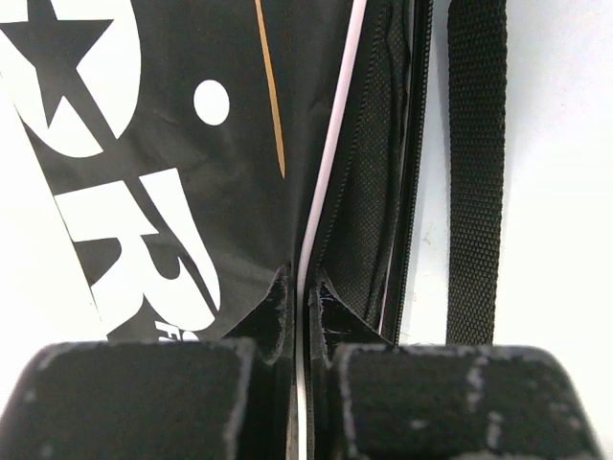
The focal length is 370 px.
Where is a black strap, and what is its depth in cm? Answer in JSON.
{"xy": [477, 23], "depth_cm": 10.6}
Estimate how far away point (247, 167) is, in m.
0.156
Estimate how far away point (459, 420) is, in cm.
2.9
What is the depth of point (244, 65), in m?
0.139
